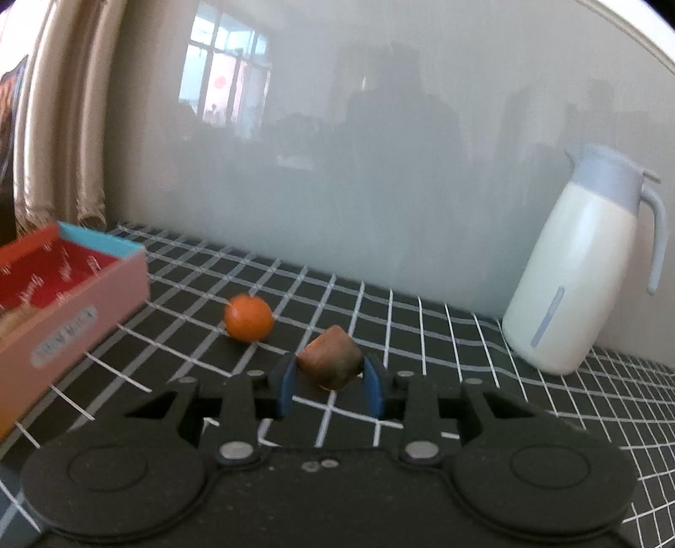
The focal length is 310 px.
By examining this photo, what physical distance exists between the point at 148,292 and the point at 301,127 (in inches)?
10.63

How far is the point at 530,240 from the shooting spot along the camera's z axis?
357mm

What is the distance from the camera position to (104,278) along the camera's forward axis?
20.3 cm

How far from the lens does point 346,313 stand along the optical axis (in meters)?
0.337

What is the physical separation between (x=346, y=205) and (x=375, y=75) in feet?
0.576

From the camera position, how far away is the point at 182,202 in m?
0.443

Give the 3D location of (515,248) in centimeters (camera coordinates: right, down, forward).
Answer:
(24.3, -5.2, 36.6)

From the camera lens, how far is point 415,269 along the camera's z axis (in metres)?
0.410

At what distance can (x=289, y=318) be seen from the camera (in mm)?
309

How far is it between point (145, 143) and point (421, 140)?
16.87 inches

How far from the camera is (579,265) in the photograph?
0.249 meters

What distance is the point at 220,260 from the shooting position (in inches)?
15.12

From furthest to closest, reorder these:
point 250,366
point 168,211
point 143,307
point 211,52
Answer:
1. point 168,211
2. point 211,52
3. point 143,307
4. point 250,366

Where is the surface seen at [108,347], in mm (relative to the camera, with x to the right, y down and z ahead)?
(-188, 50, 210)

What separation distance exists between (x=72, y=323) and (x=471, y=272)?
1.446ft

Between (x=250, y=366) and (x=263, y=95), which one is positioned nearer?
(x=250, y=366)

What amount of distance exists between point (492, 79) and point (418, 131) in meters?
0.124

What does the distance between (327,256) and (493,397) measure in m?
0.363

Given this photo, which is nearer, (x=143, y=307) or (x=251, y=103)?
(x=143, y=307)

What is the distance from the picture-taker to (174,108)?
38.0 cm

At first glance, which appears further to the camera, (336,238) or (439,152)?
(336,238)

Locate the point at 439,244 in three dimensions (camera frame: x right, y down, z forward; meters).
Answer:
(0.138, -0.055, 0.389)

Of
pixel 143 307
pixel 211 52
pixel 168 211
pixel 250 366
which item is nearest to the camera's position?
pixel 250 366
